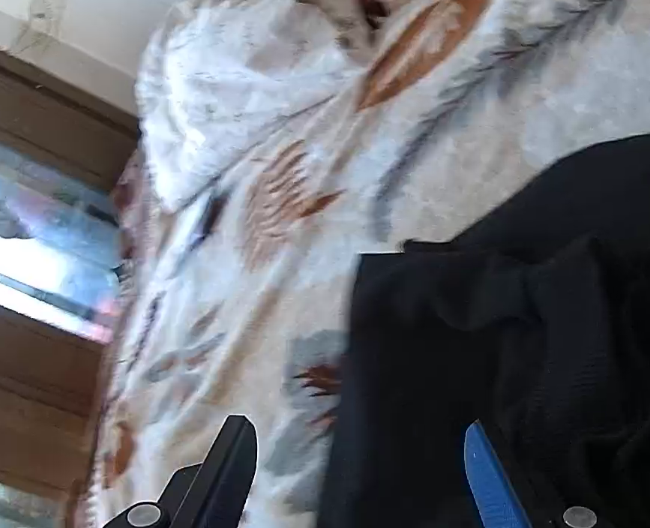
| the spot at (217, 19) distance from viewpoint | 46.2 cm |
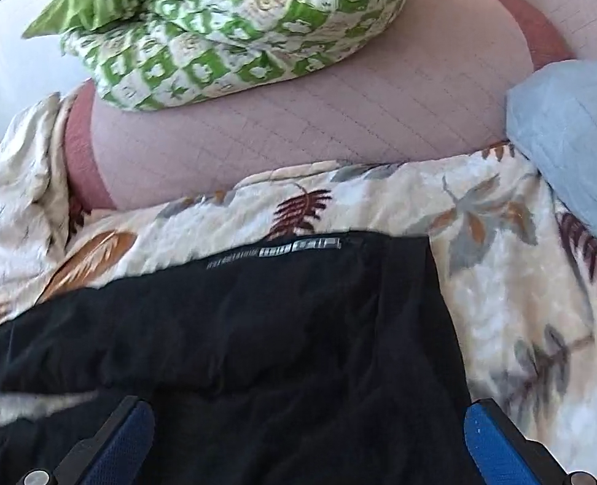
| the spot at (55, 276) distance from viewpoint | 44.8 cm |
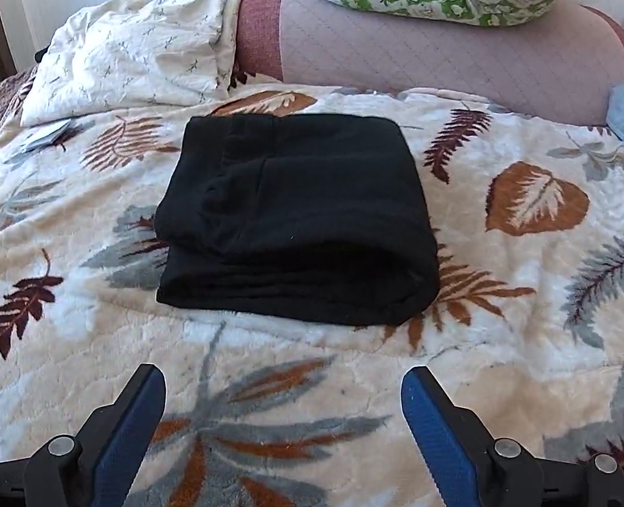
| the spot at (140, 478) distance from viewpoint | 15.0 cm |
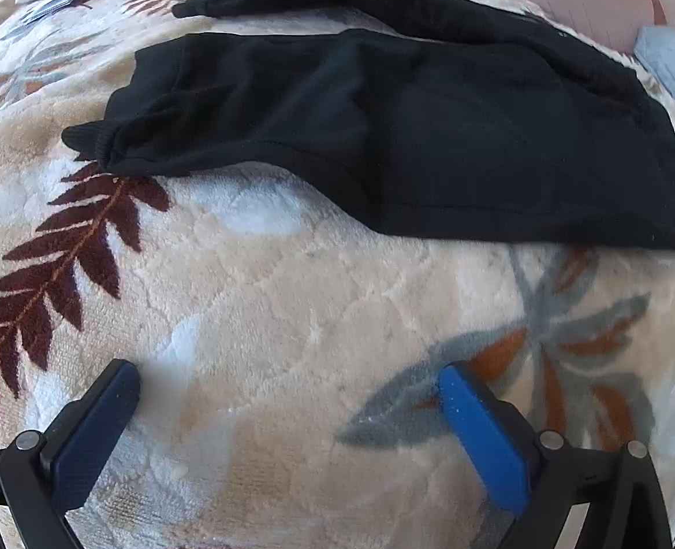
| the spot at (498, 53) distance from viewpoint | 21.1 cm |
